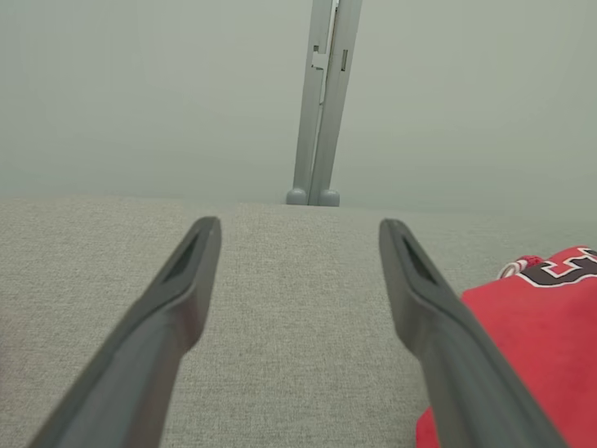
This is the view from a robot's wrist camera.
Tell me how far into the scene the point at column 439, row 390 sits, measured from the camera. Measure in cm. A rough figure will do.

Approximately 7cm.

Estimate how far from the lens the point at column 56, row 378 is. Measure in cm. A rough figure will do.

22cm, roughly.

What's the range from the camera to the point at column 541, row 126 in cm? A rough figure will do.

It's 78cm away.

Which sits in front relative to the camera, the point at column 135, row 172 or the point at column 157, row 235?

The point at column 157, row 235 is the nearer one.

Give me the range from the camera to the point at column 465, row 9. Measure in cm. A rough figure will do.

Close to 65cm.

